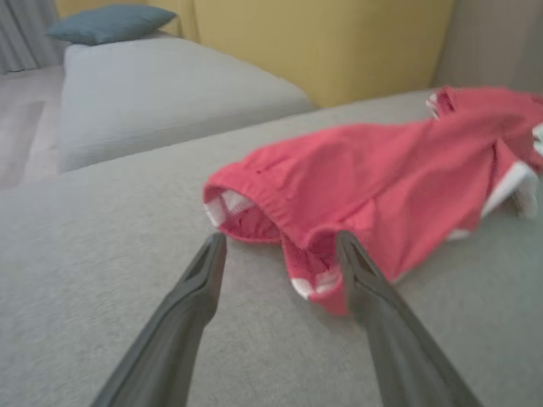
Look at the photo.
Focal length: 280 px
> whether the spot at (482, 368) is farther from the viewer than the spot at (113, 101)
no
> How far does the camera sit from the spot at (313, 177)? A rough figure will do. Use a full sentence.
The z-distance from the camera to the spot at (313, 177) is 18 centimetres.
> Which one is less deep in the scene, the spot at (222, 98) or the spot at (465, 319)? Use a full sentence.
Looking at the spot at (222, 98) and the spot at (465, 319), what sits nearer the lens is the spot at (465, 319).
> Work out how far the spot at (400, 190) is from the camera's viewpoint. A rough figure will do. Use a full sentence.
In this image, the depth of the spot at (400, 190) is roughly 19 centimetres.
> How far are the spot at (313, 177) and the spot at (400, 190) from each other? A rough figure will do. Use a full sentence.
distance from the spot at (313, 177) to the spot at (400, 190) is roughly 6 centimetres
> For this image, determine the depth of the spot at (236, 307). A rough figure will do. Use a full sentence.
Seen from the camera, the spot at (236, 307) lies at a depth of 17 centimetres.
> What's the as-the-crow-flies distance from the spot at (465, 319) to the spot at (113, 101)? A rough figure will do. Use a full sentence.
The distance from the spot at (465, 319) to the spot at (113, 101) is 68 centimetres.
